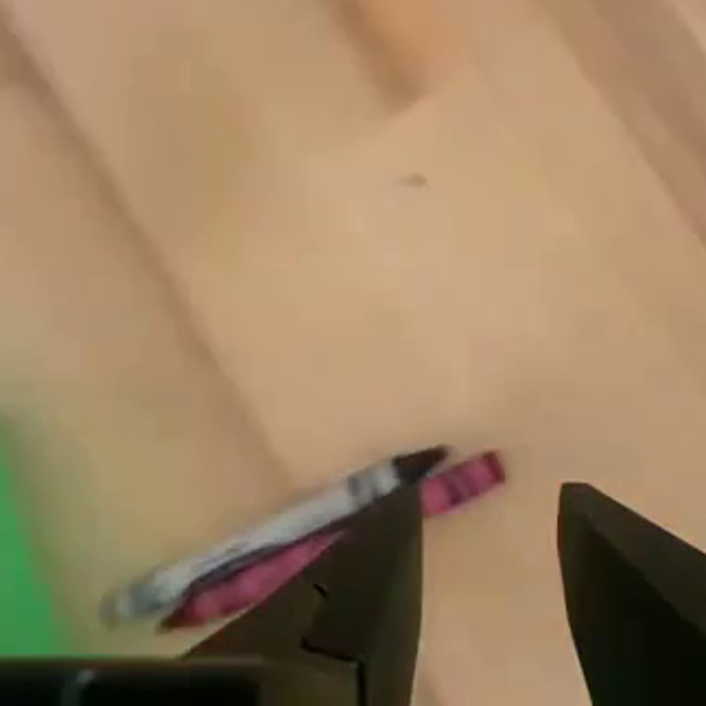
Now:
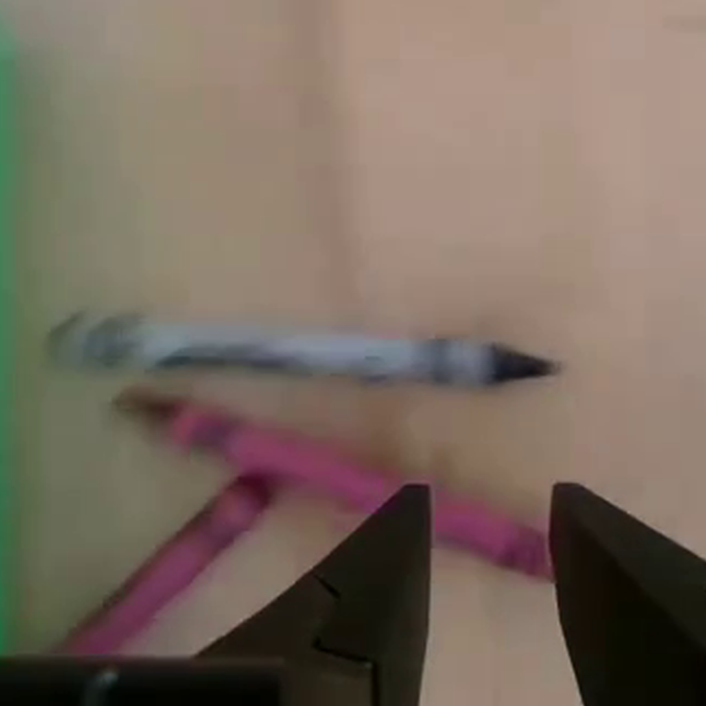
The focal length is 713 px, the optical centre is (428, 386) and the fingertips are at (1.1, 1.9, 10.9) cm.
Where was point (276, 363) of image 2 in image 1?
[256, 552]
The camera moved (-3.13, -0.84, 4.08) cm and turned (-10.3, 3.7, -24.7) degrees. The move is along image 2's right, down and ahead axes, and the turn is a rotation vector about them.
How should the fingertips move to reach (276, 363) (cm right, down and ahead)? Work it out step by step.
Same point in image 1: (256, 552)
Lens distortion: small
With the camera's turn undone = (256, 552) rotated by (10.3, -3.7, 24.7) degrees = (184, 330)
Parallax in x = 184 − 276 = -92 px
Pixels from centre = 184 − 428 = -244 px
Depth = (focal length × move right − pixels from centre × move ahead) ÷ parallax = (713 × (-3.13) − (-244) × 4.08) ÷ (-92) = (-2231.69 − (-995.52)) ÷ (-92) = -1236.17 ÷ (-92) = 13.4 cm
Right of the camera = (x − centre x) × depth ÷ focal length = (276 − 428) × 13.4 ÷ 713 = -2.9 cm
Down from the camera = (y − centre y) × depth ÷ focal length = (363 − 386) × 13.4 ÷ 713 = -0.4 cm
Offset = (right, down, depth) − fingertips = (-2.9, -0.4, 13.4) − (1.1, 1.9, 10.9) = (-4.0, -2.3, 2.5) cm
Would closing now pinch that exact spot? no
